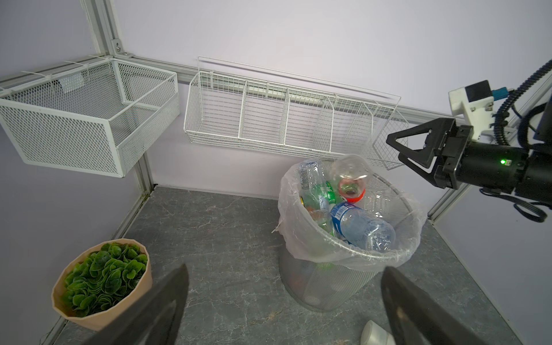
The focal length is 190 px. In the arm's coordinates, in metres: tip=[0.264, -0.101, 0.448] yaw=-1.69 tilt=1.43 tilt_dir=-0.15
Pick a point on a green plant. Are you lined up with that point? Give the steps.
Green plant: pixel (100, 281)
Going straight down, the gripper lands: below the picture
Gap right in the picture ≈ -0.261 m
Gap up in the picture ≈ 0.137 m
Picture right, in the arm's axes = (cos(yaw), sin(yaw)) = (cos(-1.69), sin(-1.69)) = (-0.119, -0.993)
Picture up, in the arm's axes = (-sin(yaw), cos(yaw)) = (0.993, -0.119)
Move = gap right × picture right + gap up × picture up = -0.261 × (-0.119, -0.993) + 0.137 × (0.993, -0.119) = (0.167, 0.243) m
Target = tip + move = (0.264, -0.101) + (0.167, 0.243) = (0.431, 0.142) m
Length of the move = √(0.167² + 0.243²) = 0.295 m
Lined up (within 0.02 m)? 0.295 ≥ 0.02, so no
